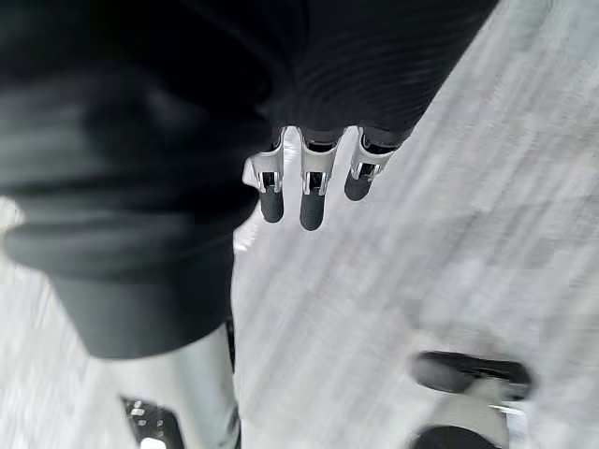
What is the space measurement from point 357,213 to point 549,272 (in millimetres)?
354

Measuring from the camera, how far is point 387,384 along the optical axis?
0.586m

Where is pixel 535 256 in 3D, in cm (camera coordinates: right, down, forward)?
(43.2, 3.8, 49.8)

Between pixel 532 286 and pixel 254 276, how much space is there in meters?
0.586

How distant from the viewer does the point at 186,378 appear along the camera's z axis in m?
0.062

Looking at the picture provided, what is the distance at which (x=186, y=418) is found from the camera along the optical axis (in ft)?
0.278

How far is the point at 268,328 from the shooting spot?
0.725 metres

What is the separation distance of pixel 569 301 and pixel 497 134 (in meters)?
0.321

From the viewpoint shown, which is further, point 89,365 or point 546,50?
point 89,365

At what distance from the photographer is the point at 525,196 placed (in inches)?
20.04

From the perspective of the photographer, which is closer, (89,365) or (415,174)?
(415,174)

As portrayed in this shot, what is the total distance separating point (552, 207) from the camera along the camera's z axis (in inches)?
19.35

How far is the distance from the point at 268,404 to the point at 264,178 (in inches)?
28.83

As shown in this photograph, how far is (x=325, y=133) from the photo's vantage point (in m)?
0.113

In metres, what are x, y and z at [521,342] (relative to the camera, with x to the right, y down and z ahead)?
(0.409, 0.191, 0.499)

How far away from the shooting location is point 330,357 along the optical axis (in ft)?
2.101

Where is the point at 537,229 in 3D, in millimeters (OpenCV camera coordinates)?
(437, -11, 499)

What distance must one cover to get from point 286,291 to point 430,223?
1.181 feet

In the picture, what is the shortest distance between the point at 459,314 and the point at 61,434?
146.6 cm

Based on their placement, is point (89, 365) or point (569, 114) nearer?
point (569, 114)

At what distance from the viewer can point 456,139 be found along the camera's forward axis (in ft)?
1.835
